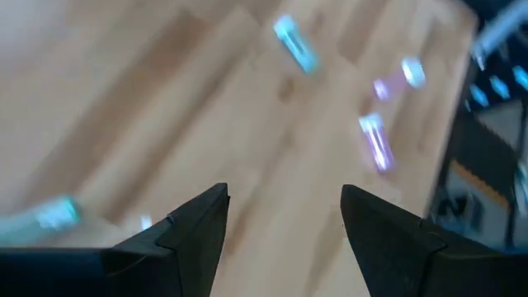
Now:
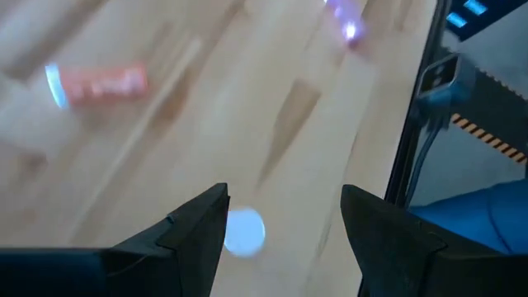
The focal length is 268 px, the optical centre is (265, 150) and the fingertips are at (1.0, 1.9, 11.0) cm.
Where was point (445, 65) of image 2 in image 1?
[457, 203]
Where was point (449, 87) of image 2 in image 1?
[460, 222]
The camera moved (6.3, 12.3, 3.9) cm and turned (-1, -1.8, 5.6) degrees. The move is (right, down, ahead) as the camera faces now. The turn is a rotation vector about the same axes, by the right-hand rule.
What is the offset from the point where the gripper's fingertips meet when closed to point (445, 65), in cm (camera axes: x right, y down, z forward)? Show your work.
Match in image 1: (457, 203)
Lens distortion: small
Corrected for the turn = (457, 203) rotated by (1, 1.8, -5.6) degrees = (474, 180)
Disparity in y = 180 − 65 = 115 px
Pixels from centre = 180 − 150 = 30 px
Depth = (focal length × move down − pixels from centre × move ahead) ÷ disparity = (268 × 12.3 − 30 × 3.9) ÷ 115 = (3296.4 − 117) ÷ 115 = 3179.4 ÷ 115 = 27.6 cm
Right of the camera ≈ 18.7 cm
Down from the camera ≈ -8.9 cm
From the fingertips = (right, down, depth) − fingertips = (18.7, -8.9, 27.6) − (1.0, 1.9, 11.0) = (17.7, -10.8, 16.6) cm
Is that point where the fingertips would close? no
